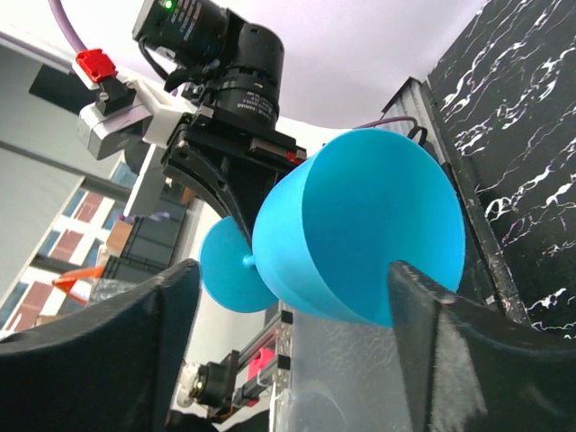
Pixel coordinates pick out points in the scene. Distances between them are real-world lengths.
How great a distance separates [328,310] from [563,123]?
0.41m

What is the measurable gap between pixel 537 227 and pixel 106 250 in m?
2.42

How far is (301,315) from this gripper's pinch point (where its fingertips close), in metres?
0.75

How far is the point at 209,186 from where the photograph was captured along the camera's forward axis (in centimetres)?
30.3

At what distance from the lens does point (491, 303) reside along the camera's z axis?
41.4 centimetres

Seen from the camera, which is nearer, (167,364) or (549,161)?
(167,364)

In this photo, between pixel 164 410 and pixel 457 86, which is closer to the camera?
pixel 164 410

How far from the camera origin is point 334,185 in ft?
0.50

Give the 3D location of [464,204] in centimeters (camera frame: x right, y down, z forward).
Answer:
(23.5, -1.5, 50.3)

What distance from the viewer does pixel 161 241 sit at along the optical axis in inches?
101.08

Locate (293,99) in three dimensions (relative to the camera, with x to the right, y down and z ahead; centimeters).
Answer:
(1.4, -24.4, 82.1)

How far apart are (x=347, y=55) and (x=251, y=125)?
1.757 feet

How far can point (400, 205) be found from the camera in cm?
16.2

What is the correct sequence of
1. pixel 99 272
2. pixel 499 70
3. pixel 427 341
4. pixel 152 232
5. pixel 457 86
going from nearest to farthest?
1. pixel 427 341
2. pixel 499 70
3. pixel 457 86
4. pixel 99 272
5. pixel 152 232

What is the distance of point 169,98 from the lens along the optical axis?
285 mm

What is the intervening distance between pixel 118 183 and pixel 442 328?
10.997 ft

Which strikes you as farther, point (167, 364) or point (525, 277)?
point (525, 277)

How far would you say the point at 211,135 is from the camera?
28.1 centimetres

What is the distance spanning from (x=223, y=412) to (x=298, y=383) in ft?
1.23

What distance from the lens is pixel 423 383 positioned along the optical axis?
0.314 ft

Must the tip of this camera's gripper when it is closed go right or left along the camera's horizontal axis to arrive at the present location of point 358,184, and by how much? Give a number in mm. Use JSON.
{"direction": "right", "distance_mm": 27}

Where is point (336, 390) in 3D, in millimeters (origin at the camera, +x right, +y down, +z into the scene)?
(80, 287, 633)

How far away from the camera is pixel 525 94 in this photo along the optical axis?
0.47 metres

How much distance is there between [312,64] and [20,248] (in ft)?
8.43

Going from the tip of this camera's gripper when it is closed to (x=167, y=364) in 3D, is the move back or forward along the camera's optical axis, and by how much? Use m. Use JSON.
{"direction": "back", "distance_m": 0.038}

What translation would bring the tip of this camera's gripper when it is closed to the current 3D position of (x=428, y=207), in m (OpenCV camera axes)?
(0.058, -0.023, 0.014)

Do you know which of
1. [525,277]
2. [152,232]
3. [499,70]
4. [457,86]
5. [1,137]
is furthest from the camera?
[1,137]
